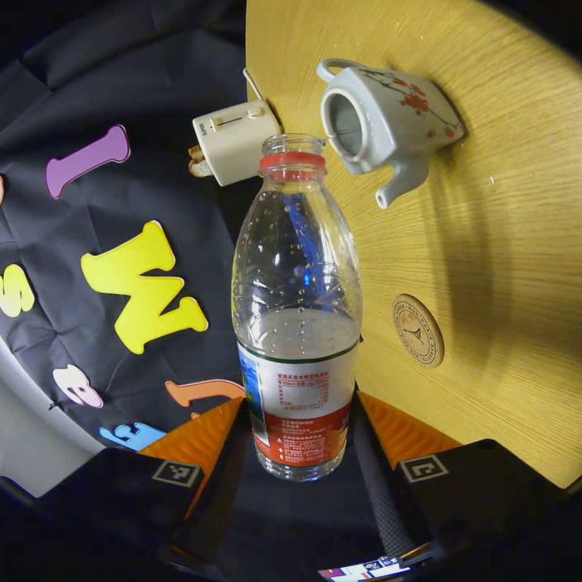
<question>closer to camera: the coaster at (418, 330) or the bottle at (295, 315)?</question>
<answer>bottle</answer>
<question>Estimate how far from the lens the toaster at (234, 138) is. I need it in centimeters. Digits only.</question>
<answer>38</answer>
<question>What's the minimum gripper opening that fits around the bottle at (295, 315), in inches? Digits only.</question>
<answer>2</answer>
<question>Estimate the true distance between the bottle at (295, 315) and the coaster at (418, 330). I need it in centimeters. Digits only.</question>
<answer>27</answer>
